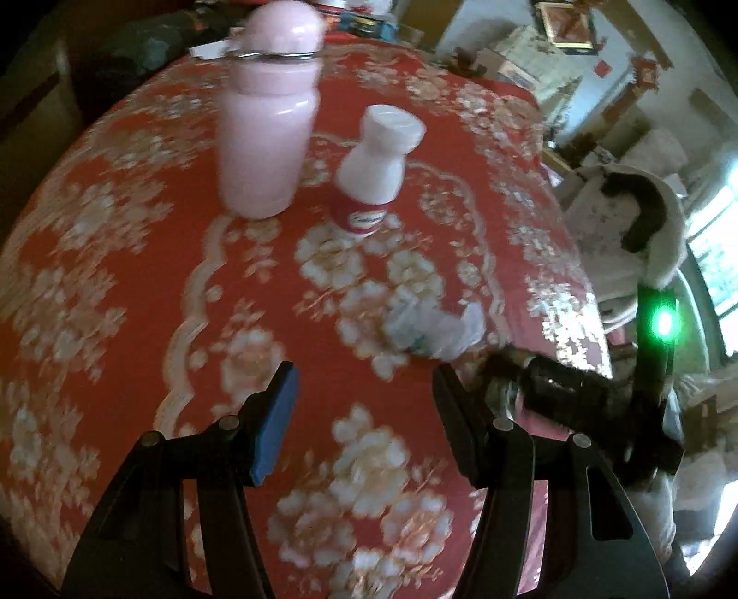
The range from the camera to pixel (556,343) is 27.8 cm.
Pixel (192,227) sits 19.4 cm from the camera.
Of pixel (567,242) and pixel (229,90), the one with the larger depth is pixel (567,242).
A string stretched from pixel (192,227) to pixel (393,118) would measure 17.3 cm.
